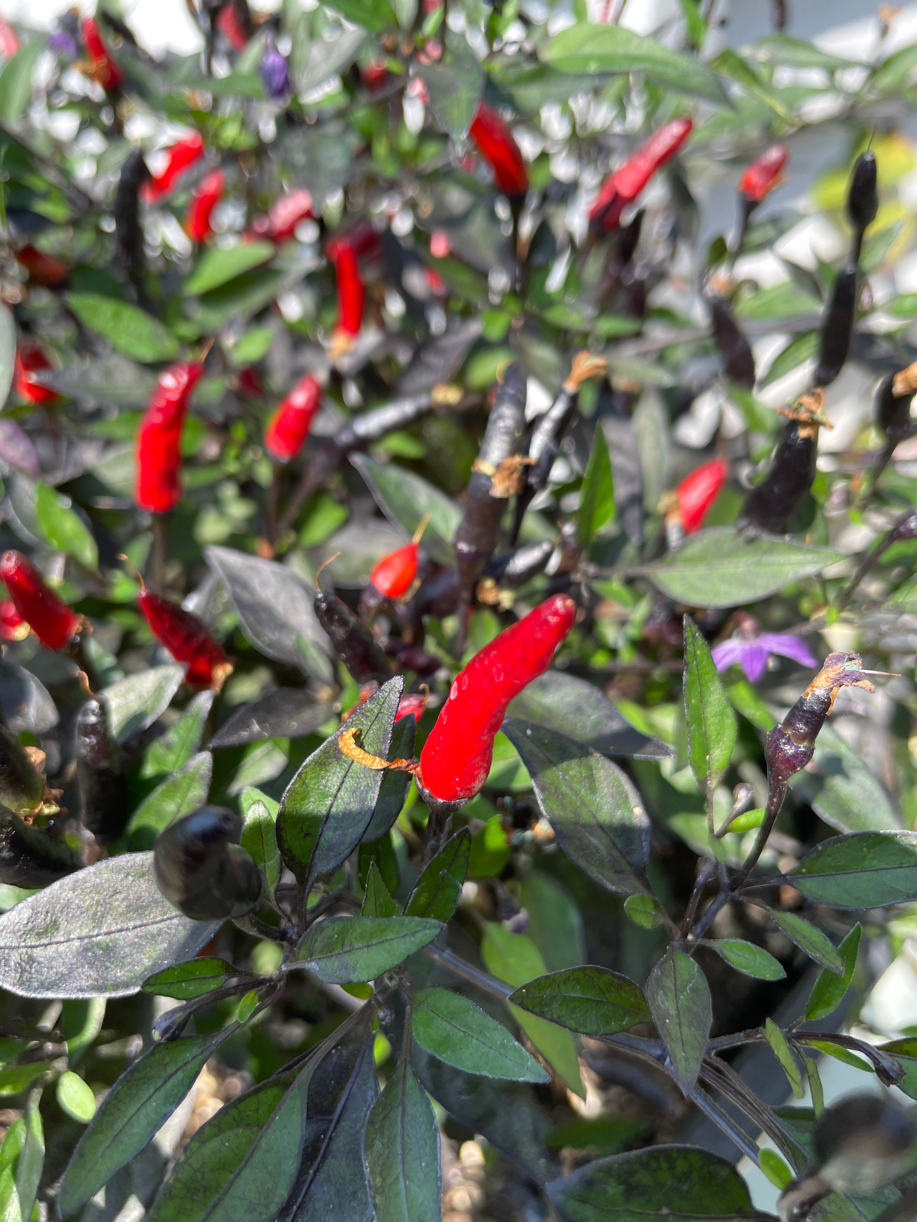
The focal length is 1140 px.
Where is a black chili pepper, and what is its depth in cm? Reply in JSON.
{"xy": [490, 485], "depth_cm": 17.1}
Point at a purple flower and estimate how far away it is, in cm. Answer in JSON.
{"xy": [760, 652], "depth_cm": 19.0}
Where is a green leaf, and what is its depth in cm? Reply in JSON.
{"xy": [335, 793], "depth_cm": 14.9}
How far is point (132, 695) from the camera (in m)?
0.18
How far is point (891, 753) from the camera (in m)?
0.23
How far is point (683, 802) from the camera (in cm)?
20.7
